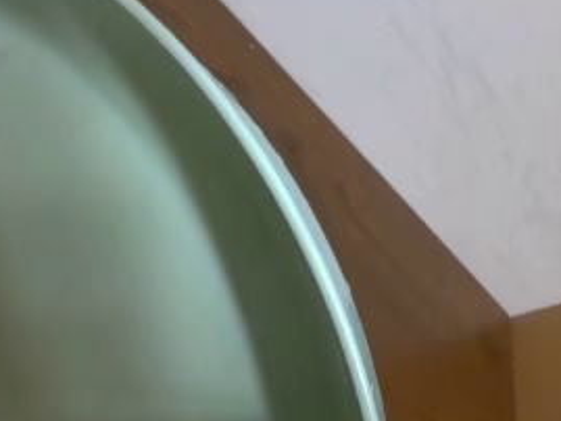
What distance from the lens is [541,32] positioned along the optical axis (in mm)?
597

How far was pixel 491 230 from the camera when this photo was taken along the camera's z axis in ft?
2.640

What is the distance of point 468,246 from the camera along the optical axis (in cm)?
83.4

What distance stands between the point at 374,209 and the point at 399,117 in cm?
10.2

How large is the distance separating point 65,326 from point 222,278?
3.7 cm

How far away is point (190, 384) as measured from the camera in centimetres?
12.5

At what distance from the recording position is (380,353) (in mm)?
630

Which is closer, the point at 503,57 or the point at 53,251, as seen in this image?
the point at 53,251

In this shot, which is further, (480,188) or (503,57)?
(480,188)

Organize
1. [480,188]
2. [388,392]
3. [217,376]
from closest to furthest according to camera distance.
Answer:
[217,376] < [388,392] < [480,188]

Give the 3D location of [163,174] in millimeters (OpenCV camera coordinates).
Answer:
(-19, -6, 121)

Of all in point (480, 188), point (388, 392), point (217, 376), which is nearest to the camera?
point (217, 376)

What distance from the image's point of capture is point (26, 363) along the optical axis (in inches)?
5.54

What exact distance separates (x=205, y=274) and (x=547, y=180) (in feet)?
2.263

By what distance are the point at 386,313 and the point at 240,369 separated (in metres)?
0.564

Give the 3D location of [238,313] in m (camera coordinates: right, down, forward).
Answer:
(-0.007, 0.018, 0.118)

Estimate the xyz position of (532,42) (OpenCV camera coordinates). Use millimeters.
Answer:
(233, -155, 607)

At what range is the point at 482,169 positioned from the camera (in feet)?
2.399

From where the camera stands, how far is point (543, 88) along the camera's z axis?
0.643m

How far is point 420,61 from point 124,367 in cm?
56.0

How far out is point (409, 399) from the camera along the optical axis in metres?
0.641
